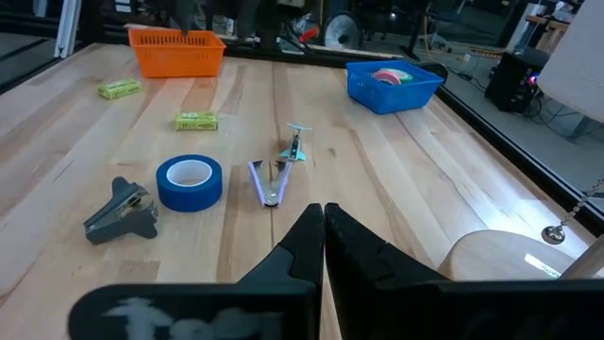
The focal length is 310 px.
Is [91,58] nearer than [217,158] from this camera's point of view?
No

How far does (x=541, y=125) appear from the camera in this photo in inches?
110.65

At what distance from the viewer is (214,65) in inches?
21.77

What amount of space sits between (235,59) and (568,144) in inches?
119.69

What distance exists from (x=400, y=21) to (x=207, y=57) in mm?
3792

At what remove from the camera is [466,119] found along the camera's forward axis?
0.551m

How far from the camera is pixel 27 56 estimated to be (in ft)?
1.729

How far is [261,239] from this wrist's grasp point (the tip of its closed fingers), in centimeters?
17.3

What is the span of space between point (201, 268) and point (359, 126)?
12.87 inches

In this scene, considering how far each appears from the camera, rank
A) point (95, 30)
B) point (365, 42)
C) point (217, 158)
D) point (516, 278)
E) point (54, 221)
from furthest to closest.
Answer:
point (365, 42) > point (95, 30) > point (217, 158) > point (54, 221) > point (516, 278)

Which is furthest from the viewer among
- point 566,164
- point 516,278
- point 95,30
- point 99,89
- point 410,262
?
point 566,164

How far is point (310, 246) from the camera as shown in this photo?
0.237 feet

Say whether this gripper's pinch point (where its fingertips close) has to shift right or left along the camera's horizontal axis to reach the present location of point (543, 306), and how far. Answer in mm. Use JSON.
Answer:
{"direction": "right", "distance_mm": 18}

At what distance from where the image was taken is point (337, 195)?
0.335m

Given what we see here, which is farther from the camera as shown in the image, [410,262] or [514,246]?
[514,246]

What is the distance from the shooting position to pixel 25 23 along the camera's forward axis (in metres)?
0.619

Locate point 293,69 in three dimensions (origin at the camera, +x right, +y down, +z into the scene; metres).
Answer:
(-0.012, -0.214, 0.658)

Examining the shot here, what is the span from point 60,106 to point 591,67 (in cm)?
53.1

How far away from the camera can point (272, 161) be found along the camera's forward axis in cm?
37.1

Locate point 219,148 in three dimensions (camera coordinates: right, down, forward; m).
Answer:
(-0.098, -0.025, 0.376)

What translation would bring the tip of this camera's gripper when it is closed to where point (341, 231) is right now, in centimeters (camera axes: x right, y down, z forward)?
(0.1, -0.2, -2.7)

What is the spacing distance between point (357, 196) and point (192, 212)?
0.171 m

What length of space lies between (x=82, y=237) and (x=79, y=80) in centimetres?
34.6

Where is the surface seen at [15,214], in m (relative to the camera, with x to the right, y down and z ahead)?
(-0.240, 0.039, 0.257)

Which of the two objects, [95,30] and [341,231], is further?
[95,30]

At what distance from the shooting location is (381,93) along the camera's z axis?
504 millimetres

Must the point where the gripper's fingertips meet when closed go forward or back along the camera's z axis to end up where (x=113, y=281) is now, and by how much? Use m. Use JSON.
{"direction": "forward", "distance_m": 0.112}
